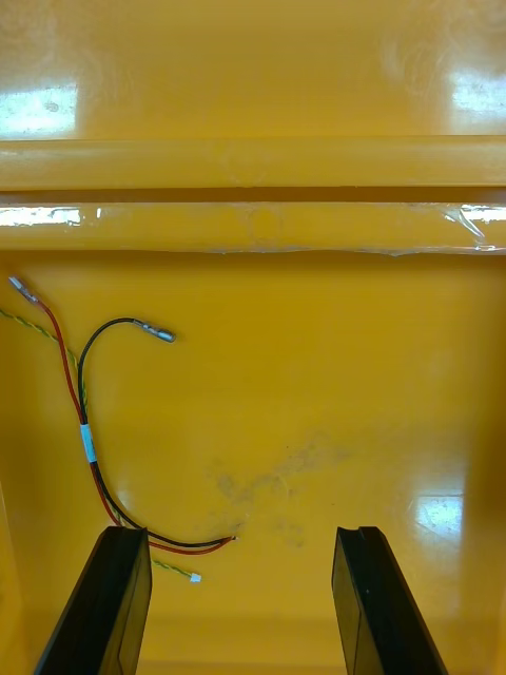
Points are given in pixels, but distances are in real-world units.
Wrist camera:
(1) distance the spot at (268, 593) and the spot at (433, 168)
Solution: 24.7 centimetres
(2) From the spot at (439, 613), how far is the spot at (82, 118)?
Solution: 33.9 centimetres
(3) From the camera's point of view, which is nearer: the spot at (433, 168) or the spot at (268, 593)?
Solution: The spot at (433, 168)
(4) the spot at (448, 153) vs the spot at (439, 613), which is further away
Solution: The spot at (439, 613)
